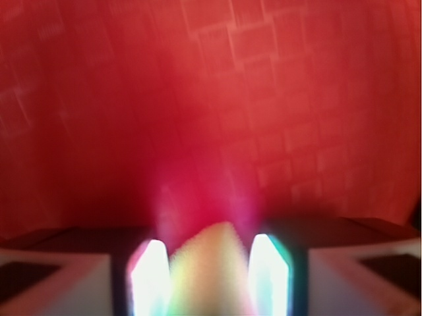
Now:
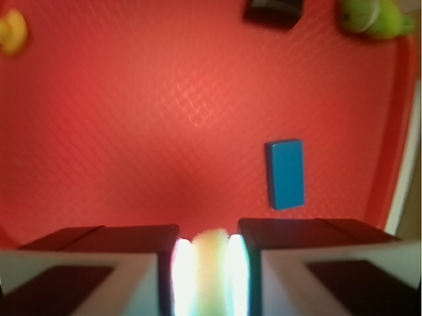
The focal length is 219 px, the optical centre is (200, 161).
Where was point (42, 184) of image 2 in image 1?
out of view
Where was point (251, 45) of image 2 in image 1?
out of view
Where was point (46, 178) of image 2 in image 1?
out of view
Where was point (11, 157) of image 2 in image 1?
out of view
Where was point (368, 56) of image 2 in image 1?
out of view
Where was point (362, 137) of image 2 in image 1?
out of view
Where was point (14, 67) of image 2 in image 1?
out of view
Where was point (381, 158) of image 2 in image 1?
out of view
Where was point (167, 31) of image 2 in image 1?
out of view
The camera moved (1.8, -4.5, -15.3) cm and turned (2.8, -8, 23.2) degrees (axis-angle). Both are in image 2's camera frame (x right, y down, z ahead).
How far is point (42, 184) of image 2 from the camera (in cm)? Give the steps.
Match in image 1: out of view, so can't triangulate
Depth by eye ~ 19.0 cm
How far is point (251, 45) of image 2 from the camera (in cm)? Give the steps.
Match in image 1: out of view, so can't triangulate
Depth by eye ~ 18.4 cm
